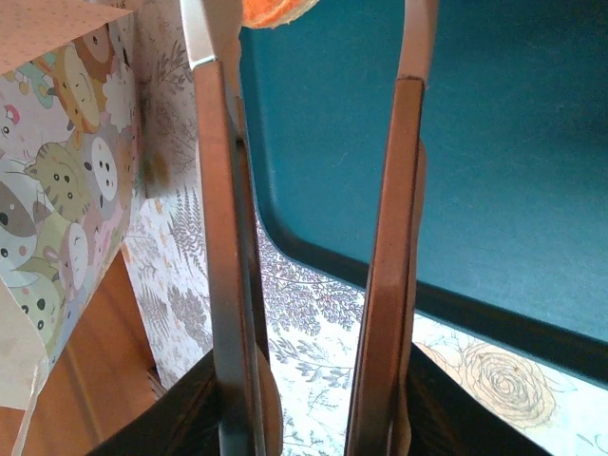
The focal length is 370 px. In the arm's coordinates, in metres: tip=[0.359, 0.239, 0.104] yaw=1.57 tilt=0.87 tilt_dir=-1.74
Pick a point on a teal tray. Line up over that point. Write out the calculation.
Teal tray: pixel (514, 252)
Spot straight below the gripper: (313, 355)
Offset right in the image ≈ 0.014 m
Offset up in the image ≈ 0.009 m
Image right, in the arm's axes = (cos(yaw), sin(yaw)) = (cos(1.57), sin(1.57)) = (0.001, 1.000)
Image up, in the arm's axes = (-sin(yaw), cos(yaw)) = (-1.000, 0.001)
Move = offset right * image right + offset up * image up = 0.014 * (0.001, 1.000) + 0.009 * (-1.000, 0.001) = (-0.009, 0.014) m
New position = tip + move = (0.359, 0.239) + (-0.009, 0.014) = (0.350, 0.253) m
Length of the move = sqrt((-0.009)^2 + 0.014^2) = 0.017 m
Lined up before the move (within 0.02 m)? 0.017 < 0.02, so yes
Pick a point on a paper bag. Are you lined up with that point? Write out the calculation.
Paper bag: pixel (70, 195)
Spot straight below the gripper: (313, 355)
Offset right in the image ≈ -0.244 m
Offset up in the image ≈ 0.004 m
Image right, in the arm's axes = (cos(yaw), sin(yaw)) = (cos(1.57), sin(1.57)) = (0.001, 1.000)
Image up, in the arm's axes = (-sin(yaw), cos(yaw)) = (-1.000, 0.001)
Move = offset right * image right + offset up * image up = -0.244 * (0.001, 1.000) + 0.004 * (-1.000, 0.001) = (-0.004, -0.244) m
New position = tip + move = (0.359, 0.239) + (-0.004, -0.244) = (0.355, -0.005) m
Length of the move = sqrt((-0.004)^2 + (-0.244)^2) = 0.244 m
Lined up (within 0.02 m)? 0.244 >= 0.02, so no
